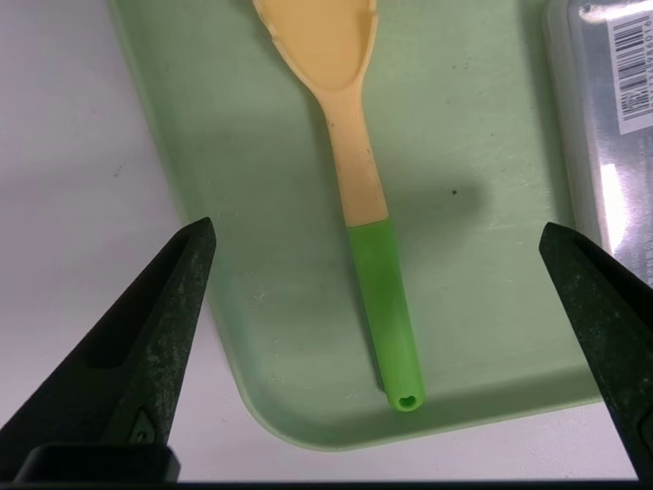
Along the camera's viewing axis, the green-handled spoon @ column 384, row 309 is 0.148 m out.
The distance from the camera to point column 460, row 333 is 0.163 m.
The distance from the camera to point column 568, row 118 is 0.130 m.
